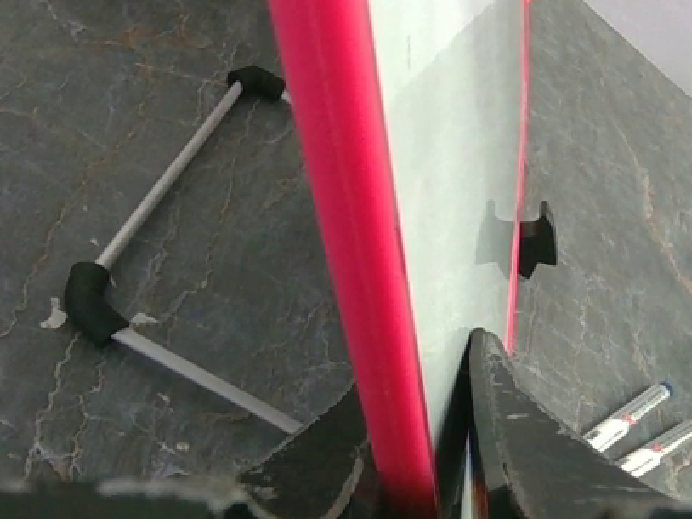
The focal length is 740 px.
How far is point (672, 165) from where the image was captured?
56.5cm

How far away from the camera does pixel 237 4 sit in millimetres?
363

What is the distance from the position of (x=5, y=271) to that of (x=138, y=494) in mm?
204

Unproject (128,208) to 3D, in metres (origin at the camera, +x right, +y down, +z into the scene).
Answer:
(-0.072, -0.017, 0.259)

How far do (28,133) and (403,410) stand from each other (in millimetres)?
216

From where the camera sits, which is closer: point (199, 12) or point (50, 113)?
point (50, 113)

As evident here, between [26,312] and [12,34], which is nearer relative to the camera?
[26,312]

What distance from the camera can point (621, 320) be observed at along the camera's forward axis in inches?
15.17

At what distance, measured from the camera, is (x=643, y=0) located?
70.5 cm

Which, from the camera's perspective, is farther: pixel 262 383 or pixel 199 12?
pixel 199 12

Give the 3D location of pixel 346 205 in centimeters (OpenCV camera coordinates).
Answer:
(0.0, -0.4, 6.1)

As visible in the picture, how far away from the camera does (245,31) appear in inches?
13.92

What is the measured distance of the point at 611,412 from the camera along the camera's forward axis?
0.34 m

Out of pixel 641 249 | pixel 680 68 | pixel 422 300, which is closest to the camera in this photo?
pixel 422 300

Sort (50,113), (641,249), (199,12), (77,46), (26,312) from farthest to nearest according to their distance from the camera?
(641,249) → (199,12) → (77,46) → (50,113) → (26,312)

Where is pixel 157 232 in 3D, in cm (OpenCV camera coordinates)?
(-6.2, -0.9, 25.9)

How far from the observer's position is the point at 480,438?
9.4 centimetres

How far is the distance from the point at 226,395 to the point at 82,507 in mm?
201

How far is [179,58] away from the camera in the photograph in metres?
0.32

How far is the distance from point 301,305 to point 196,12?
0.506 feet

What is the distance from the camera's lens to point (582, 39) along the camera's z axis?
0.62 metres

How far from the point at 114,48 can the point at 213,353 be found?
0.442ft

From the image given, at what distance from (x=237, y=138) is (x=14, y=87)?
0.08 metres
